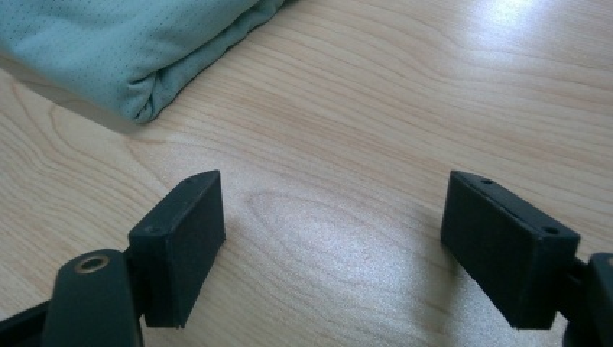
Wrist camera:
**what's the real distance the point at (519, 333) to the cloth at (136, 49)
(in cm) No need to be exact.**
16 cm.

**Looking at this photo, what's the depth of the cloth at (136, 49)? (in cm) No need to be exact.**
12 cm.

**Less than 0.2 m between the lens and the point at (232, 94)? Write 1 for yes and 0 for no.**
1

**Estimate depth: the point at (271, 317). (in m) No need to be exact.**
0.09 m.

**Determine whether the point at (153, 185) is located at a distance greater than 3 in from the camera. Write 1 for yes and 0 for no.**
1

